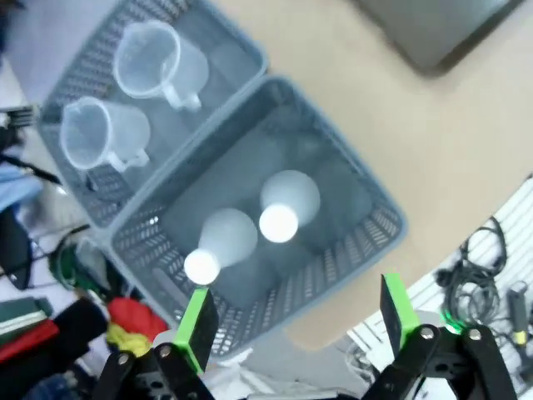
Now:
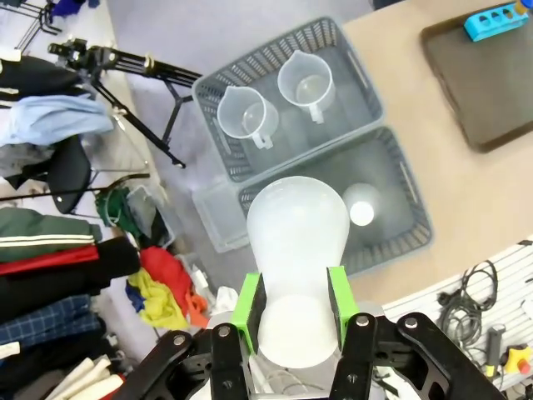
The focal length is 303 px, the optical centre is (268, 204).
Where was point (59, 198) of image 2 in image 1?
[13, 276]
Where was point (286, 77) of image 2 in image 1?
[125, 66]
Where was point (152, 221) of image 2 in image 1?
[106, 271]
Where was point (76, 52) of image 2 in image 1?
out of view
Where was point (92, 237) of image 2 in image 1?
[42, 313]
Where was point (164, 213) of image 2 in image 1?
[116, 260]
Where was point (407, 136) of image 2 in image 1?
[326, 85]
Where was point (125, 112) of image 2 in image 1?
[32, 170]
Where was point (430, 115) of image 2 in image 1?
[350, 47]
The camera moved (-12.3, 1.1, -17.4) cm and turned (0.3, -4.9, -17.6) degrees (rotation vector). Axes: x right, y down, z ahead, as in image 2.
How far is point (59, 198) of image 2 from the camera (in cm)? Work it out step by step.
In image 1: (13, 276)
Lens distortion: too large to triangulate
Depth by eye: about 150.6 cm
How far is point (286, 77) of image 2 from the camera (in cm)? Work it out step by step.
In image 1: (125, 66)
Lens distortion: too large to triangulate
Depth by eye: about 52.2 cm
